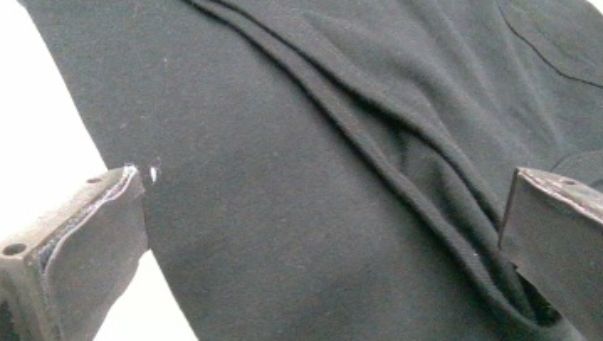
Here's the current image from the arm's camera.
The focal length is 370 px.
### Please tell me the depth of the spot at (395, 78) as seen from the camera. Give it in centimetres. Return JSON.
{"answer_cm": 18.5}

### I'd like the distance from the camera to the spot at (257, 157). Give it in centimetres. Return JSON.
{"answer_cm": 12.9}

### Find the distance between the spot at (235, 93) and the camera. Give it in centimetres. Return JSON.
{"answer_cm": 14.5}

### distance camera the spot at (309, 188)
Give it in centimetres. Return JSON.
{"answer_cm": 13.1}

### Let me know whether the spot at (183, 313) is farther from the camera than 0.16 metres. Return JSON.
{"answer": false}

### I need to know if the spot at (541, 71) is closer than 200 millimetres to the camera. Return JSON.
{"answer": false}

